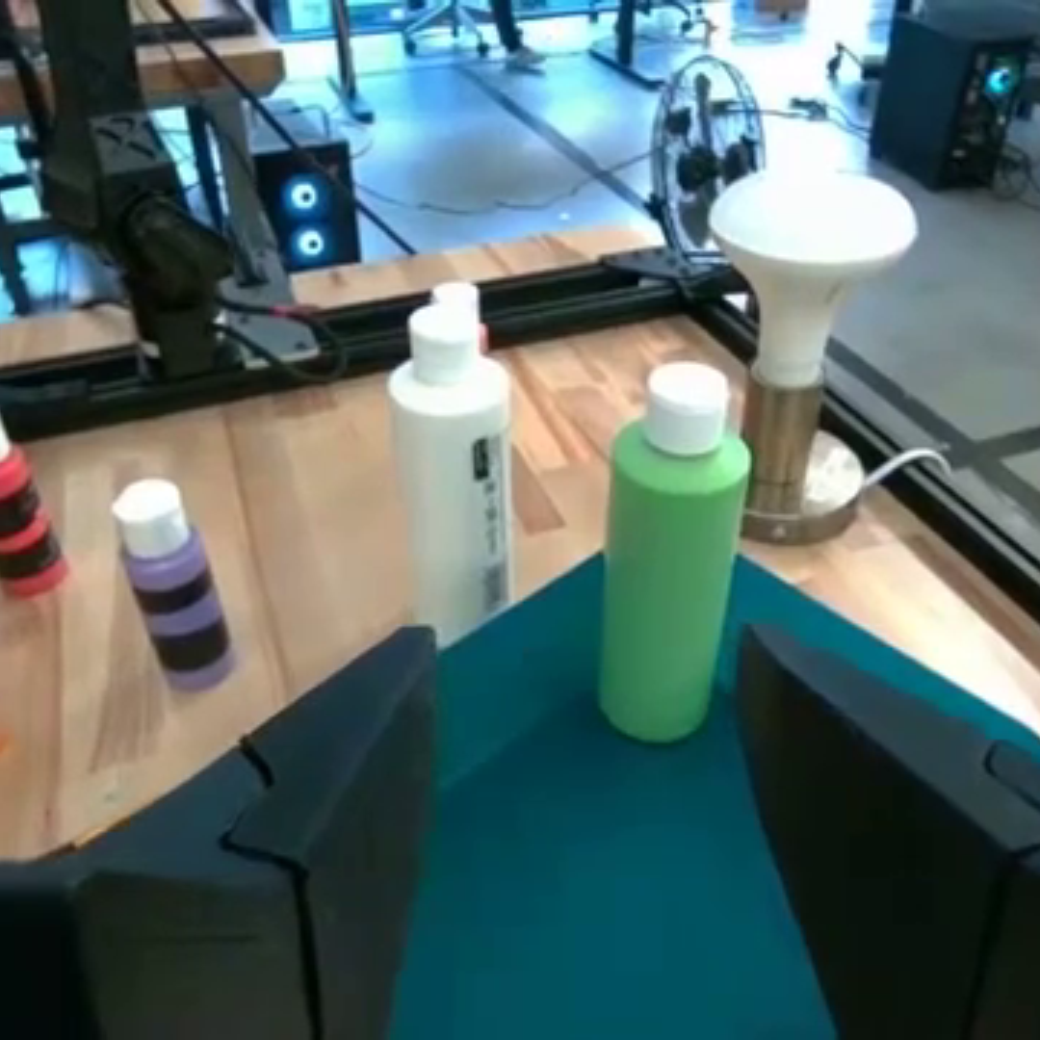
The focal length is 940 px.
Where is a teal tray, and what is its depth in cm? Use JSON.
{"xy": [602, 925], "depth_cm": 34.1}
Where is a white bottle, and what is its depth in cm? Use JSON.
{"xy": [449, 388], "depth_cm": 37.1}
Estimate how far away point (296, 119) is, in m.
2.319
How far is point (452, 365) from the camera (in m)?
0.366
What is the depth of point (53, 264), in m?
2.645
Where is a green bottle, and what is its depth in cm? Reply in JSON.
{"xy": [680, 457], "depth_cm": 32.6}
